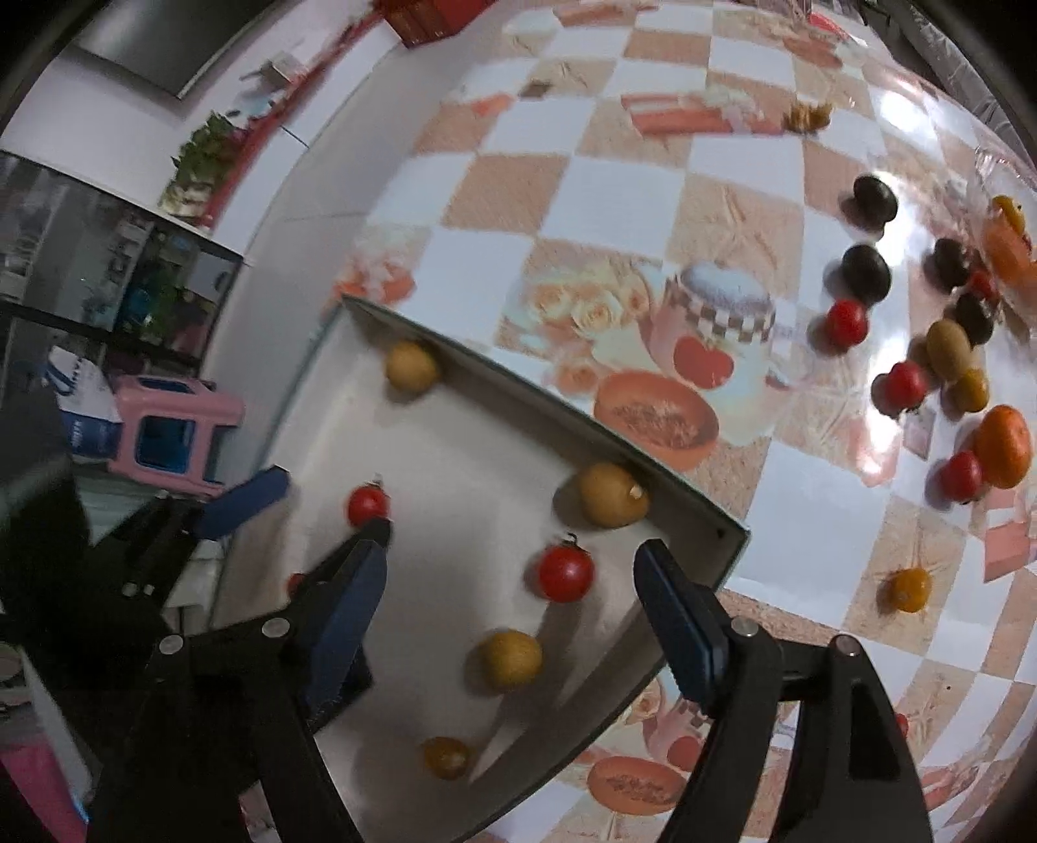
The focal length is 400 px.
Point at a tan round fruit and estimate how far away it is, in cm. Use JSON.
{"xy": [614, 498], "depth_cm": 13.4}
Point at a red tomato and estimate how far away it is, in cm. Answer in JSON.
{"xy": [567, 566], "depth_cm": 14.1}
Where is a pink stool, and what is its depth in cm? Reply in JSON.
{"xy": [181, 460], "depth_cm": 109.9}
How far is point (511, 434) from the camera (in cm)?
17.5
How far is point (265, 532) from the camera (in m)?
0.22
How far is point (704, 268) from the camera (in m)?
0.15
